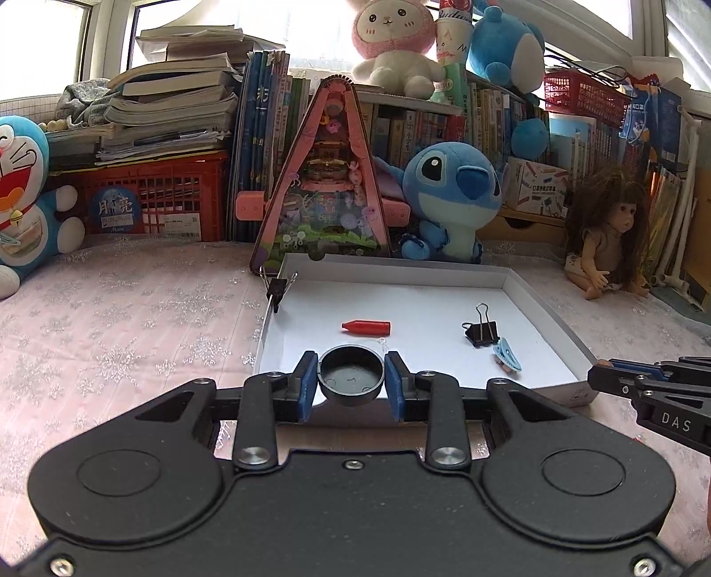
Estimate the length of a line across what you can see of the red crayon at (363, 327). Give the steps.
True size ≈ 4.6 cm
Opposite edges: (341, 327), (390, 329)
Apparent size = √((390 − 341)² + (329 − 327)²) = 49 px
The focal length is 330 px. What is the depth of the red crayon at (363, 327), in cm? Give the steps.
Depth = focal length × true size ÷ apparent size = 330 × 4.6 ÷ 49 = 31.0 cm
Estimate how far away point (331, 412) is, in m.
0.201
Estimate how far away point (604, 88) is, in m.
0.478
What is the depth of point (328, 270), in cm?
40.1
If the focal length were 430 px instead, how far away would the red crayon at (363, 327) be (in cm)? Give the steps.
Depth = focal length × true size ÷ apparent size = 430 × 4.6 ÷ 49 = 40.4 cm
